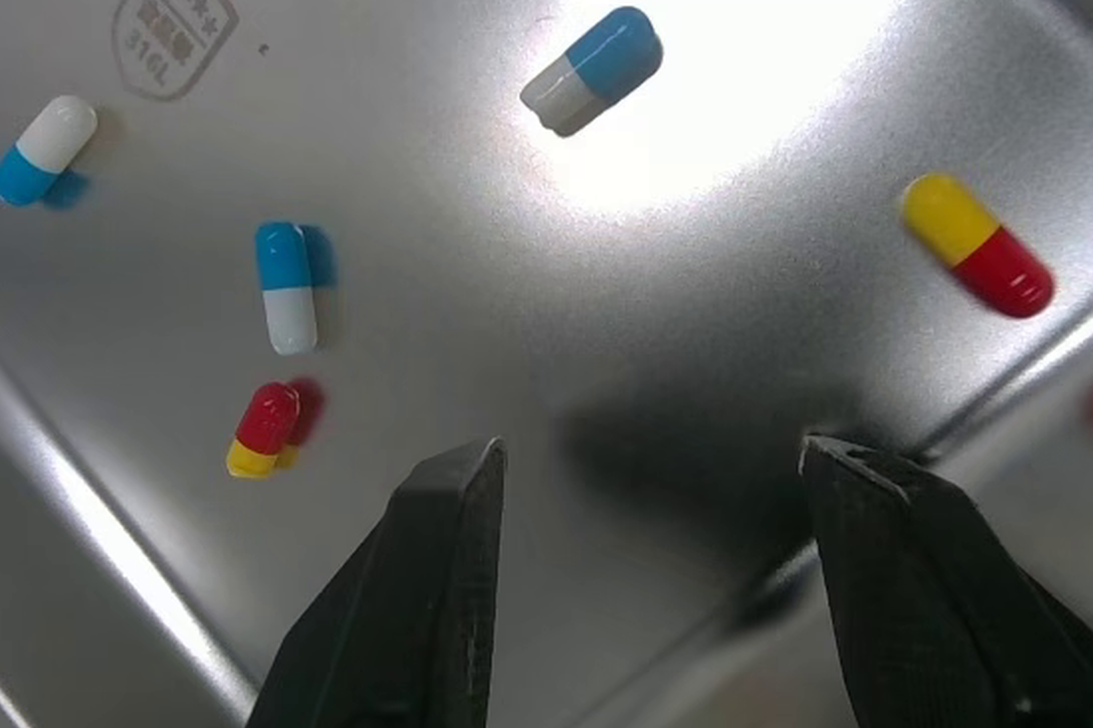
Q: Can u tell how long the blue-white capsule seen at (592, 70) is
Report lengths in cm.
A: 1.9 centimetres
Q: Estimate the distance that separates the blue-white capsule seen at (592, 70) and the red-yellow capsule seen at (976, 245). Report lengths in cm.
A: 5.2 centimetres
